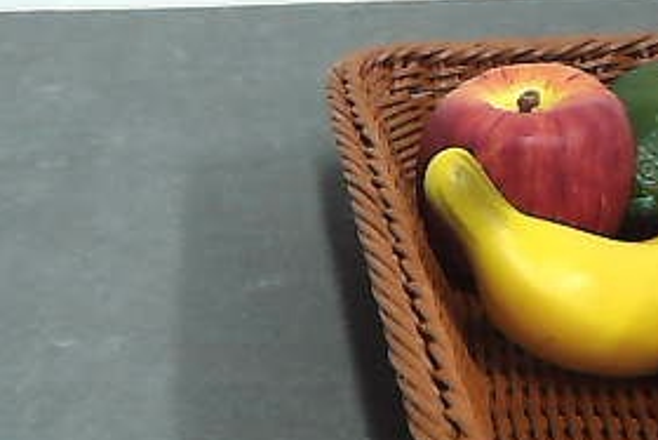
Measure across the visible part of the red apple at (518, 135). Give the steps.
Actual size ≈ 6.5 cm
Edge pixels: (432, 118), (634, 159)
Size in pixels = √((634 - 432)² + (159 - 118)²) = 206 px
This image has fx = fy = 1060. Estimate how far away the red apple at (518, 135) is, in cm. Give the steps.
Depth = focal length · actual size / size in pixels = 1060 · 6.5 / 206 = 33.4 cm
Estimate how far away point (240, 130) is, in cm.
52.8
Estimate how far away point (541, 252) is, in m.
0.296
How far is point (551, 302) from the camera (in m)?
0.296
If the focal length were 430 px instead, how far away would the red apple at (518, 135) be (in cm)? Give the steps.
Depth = focal length · actual size / size in pixels = 430 · 6.5 / 206 = 13.6 cm
